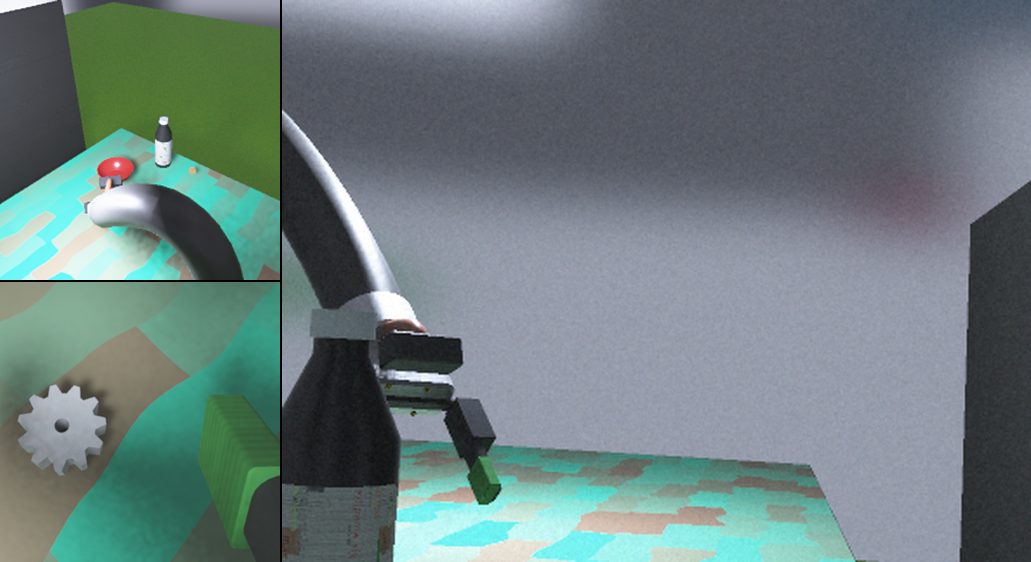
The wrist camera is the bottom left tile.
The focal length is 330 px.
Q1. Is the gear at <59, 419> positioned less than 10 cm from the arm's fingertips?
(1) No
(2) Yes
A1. 2

